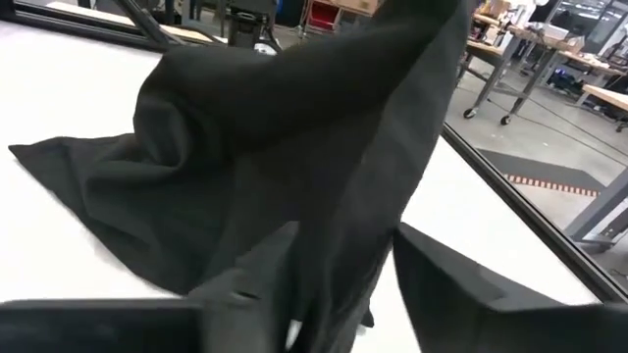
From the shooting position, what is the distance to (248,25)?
1.823ft

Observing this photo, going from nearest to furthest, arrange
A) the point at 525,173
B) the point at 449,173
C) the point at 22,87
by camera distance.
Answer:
the point at 22,87 → the point at 449,173 → the point at 525,173

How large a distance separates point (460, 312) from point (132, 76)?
0.516 metres

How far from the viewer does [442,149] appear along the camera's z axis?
0.544m

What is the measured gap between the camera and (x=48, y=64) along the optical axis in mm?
414

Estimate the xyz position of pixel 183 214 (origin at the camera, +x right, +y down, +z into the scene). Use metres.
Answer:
(-0.097, 0.027, 0.235)

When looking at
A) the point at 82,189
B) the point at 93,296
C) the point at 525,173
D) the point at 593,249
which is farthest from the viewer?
the point at 525,173

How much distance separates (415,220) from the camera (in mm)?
356

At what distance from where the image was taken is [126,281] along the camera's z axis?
210mm

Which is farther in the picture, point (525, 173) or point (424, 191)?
point (525, 173)

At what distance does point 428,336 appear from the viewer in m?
0.077

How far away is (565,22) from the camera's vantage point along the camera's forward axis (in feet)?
13.214

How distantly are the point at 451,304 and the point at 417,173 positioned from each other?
0.057 m

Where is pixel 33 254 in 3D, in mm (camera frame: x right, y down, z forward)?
(-187, 51, 208)

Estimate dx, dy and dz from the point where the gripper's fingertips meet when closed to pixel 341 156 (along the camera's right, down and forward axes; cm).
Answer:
(0.2, -2.9, 4.1)

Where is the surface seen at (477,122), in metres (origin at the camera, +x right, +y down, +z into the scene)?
(1.878, -0.651, 3.664)

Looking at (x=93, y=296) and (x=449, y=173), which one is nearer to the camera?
(x=93, y=296)

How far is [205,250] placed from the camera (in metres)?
0.225

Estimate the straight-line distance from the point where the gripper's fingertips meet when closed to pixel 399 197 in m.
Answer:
0.023

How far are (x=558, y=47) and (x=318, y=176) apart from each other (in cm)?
489.6

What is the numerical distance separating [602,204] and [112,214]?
2.763m

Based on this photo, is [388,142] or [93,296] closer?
[388,142]

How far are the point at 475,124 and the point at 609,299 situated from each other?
3690 mm

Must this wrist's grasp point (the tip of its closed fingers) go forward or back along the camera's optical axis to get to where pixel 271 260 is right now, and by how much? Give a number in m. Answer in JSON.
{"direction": "back", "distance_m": 0.036}

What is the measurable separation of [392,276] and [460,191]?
22.0 centimetres

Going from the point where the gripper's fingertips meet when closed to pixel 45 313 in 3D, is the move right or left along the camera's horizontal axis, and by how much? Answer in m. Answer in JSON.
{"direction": "left", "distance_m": 0.040}

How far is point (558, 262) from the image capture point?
1.204 feet
